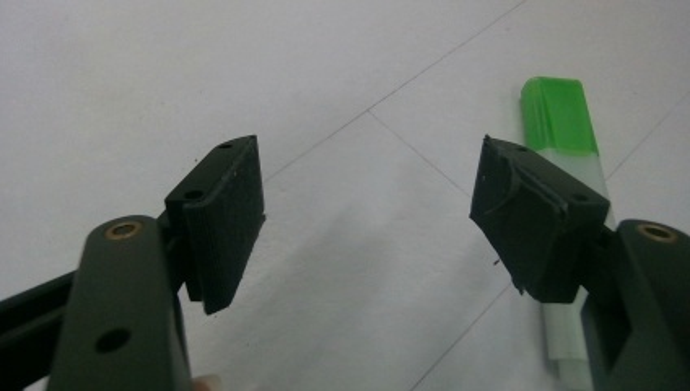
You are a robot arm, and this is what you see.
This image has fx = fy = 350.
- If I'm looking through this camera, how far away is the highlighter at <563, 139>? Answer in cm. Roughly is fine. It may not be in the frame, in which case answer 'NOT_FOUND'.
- 14 cm
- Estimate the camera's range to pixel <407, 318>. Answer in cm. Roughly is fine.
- 12 cm
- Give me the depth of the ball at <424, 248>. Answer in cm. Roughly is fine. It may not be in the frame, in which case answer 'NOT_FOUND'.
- NOT_FOUND
